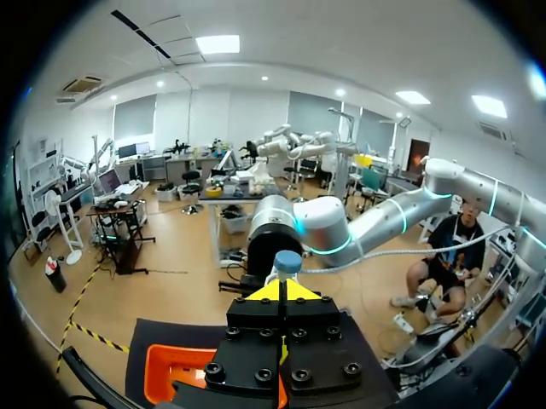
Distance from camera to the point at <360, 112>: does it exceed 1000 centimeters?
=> no
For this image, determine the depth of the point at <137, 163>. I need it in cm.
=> about 352.2 centimeters
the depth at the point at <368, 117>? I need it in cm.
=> about 491.8 centimeters
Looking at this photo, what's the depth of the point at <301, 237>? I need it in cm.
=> about 38.7 centimeters
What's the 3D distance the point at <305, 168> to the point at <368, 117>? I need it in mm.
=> about 3587 millimeters
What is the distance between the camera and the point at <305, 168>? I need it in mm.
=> about 3589 millimeters
